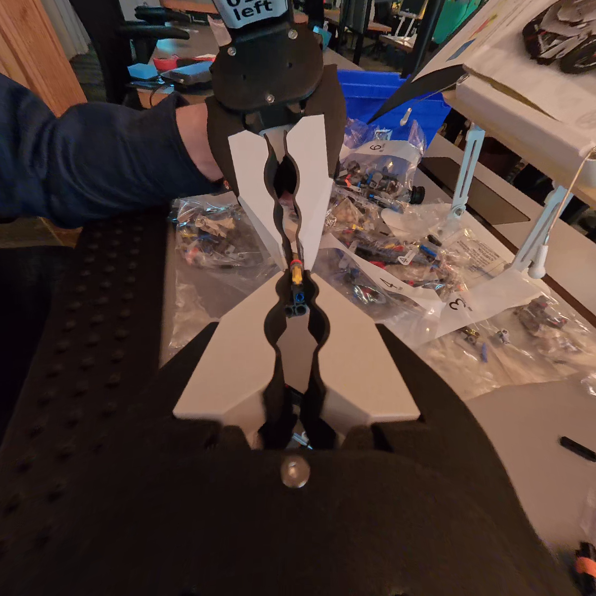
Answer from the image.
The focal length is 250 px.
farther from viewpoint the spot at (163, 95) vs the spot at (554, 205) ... The spot at (163, 95)
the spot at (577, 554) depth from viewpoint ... 17 cm
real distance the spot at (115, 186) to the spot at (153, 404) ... 33 cm
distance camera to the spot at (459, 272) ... 33 cm
